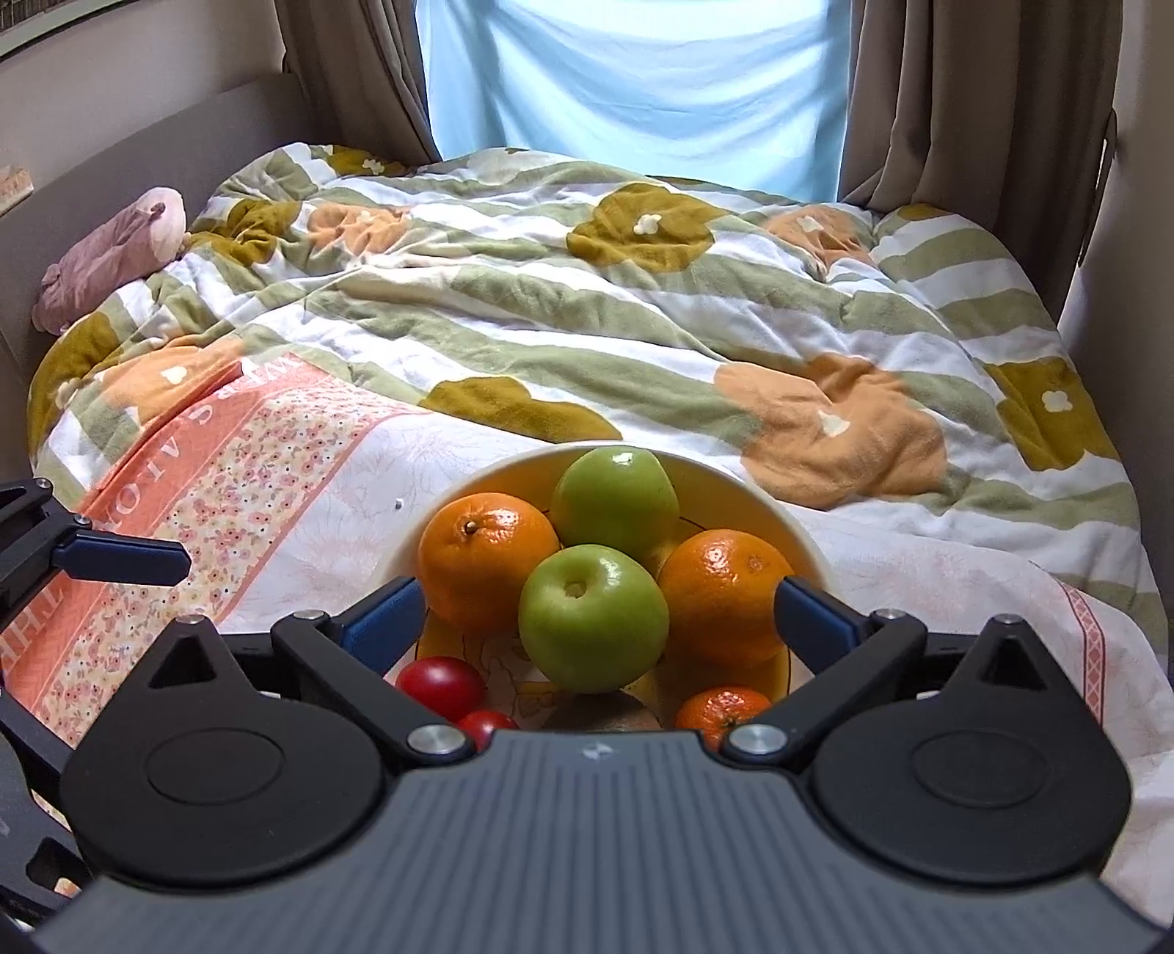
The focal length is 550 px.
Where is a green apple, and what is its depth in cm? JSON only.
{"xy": [593, 614], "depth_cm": 17.1}
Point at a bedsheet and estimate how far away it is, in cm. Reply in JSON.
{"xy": [882, 372], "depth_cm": 60.9}
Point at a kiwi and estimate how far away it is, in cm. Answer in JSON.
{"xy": [609, 710], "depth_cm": 17.2}
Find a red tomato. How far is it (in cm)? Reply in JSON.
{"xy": [442, 684], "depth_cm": 18.7}
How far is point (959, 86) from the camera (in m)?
0.655
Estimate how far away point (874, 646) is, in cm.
7.7
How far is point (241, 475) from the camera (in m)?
0.306
